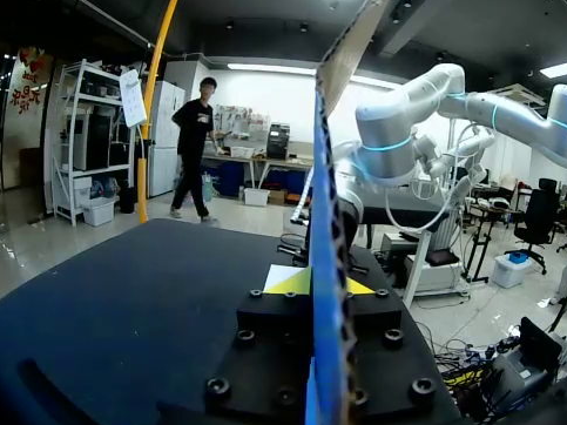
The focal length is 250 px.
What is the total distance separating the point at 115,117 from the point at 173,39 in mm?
1890

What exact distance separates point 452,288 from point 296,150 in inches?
150.76

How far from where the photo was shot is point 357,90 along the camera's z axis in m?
4.417

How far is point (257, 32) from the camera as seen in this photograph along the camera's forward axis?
3.911m

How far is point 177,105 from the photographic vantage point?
3.990m

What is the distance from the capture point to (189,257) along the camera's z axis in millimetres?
525

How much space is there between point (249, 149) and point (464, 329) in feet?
13.688

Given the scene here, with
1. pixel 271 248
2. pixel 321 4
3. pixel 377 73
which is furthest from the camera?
pixel 377 73

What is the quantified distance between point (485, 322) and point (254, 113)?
16.341 feet

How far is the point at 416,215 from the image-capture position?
1.240 meters

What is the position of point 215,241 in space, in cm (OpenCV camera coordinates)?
(-18.0, 7.8, 63.6)

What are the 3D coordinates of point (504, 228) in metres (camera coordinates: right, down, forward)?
(4.469, 0.523, 3.609)

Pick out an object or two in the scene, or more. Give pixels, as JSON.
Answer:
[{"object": "panel", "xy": [336, 80]}]

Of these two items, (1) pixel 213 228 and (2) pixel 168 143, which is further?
(2) pixel 168 143

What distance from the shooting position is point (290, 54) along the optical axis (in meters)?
3.966

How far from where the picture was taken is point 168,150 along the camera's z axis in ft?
13.173

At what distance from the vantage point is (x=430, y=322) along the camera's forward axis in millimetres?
1330

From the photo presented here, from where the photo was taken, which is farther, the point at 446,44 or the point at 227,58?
the point at 227,58
